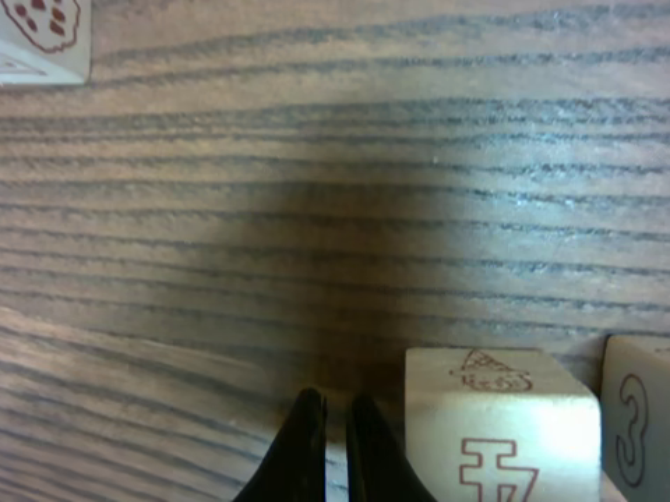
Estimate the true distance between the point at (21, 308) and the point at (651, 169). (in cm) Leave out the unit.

15.3

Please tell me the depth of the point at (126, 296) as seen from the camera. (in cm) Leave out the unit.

11.3

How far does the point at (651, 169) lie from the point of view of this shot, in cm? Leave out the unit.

9.3

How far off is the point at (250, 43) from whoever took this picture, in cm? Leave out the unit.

10.5

